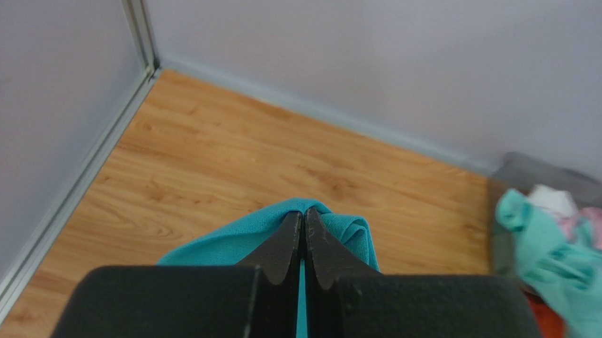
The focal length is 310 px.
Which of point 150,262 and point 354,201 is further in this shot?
point 354,201

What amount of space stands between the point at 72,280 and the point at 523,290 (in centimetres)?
76.8

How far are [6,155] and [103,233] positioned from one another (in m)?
0.17

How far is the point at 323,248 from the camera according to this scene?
0.09 meters

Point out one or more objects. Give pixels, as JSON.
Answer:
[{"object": "pinched cloth", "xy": [331, 229]}]

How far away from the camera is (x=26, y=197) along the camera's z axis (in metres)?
0.44

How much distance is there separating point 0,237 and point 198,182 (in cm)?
27.4

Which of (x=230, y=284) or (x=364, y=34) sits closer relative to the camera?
(x=230, y=284)

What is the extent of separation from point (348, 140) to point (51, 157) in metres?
0.54

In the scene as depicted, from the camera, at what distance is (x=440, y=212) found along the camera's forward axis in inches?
26.06

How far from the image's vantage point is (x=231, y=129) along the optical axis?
2.080 feet

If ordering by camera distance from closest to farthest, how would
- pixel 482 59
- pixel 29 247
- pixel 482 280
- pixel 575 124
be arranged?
pixel 482 280
pixel 29 247
pixel 482 59
pixel 575 124

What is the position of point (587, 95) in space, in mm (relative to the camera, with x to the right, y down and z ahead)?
(502, -129, 528)

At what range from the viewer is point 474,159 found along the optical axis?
2.376ft

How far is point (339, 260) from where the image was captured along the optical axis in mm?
81

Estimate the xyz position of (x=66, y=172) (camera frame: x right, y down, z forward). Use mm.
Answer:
(-389, 6, 510)

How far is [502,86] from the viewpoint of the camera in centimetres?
55.1

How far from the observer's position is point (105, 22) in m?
0.51
